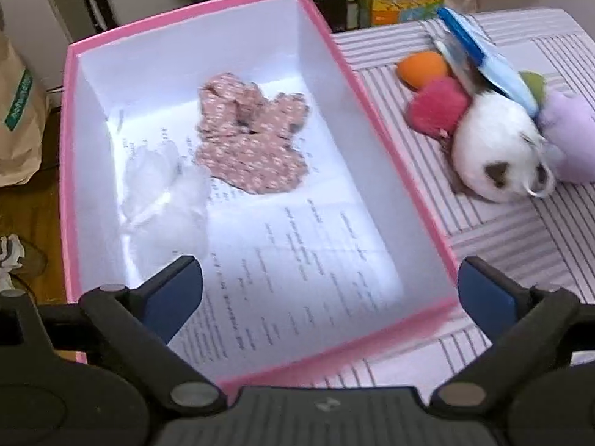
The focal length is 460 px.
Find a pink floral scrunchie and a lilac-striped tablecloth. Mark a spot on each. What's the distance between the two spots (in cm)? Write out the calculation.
Pink floral scrunchie: pixel (253, 134), depth ≈ 37.3 cm
Lilac-striped tablecloth: pixel (565, 232), depth ≈ 34.6 cm
Offset in the image plane ≈ 27.6 cm
Depth offset = 37.3 - 34.6 = 2.7 cm
Distance = √(offset in the image plane² + depth offset²) = √(27.6² + 2.7²) = 27.7 cm
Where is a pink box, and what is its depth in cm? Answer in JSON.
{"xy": [280, 237], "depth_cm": 34.7}
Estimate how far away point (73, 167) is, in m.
0.273
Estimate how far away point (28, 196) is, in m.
1.119
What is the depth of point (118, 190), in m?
0.366
